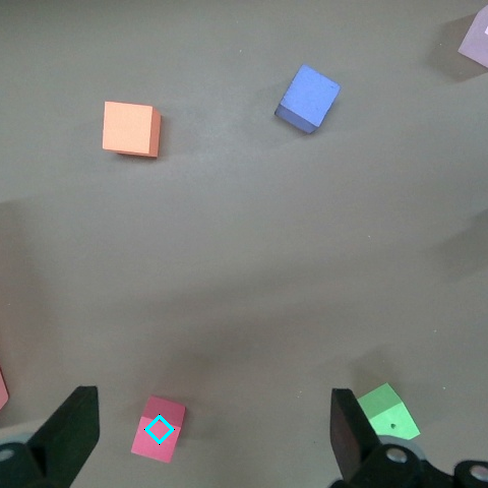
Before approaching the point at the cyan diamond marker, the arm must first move 0.11 m left and 0.23 m down.
